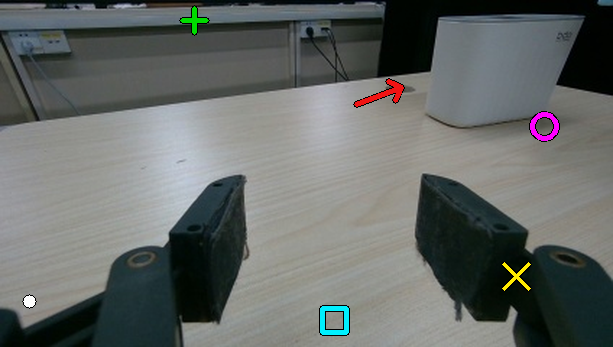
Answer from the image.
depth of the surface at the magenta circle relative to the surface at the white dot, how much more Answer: 8 inches.
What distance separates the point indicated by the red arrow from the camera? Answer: 21 inches.
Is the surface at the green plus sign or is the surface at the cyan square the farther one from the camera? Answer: The surface at the green plus sign.
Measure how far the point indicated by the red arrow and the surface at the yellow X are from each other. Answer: 20 inches.
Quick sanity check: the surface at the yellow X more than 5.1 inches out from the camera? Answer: No.
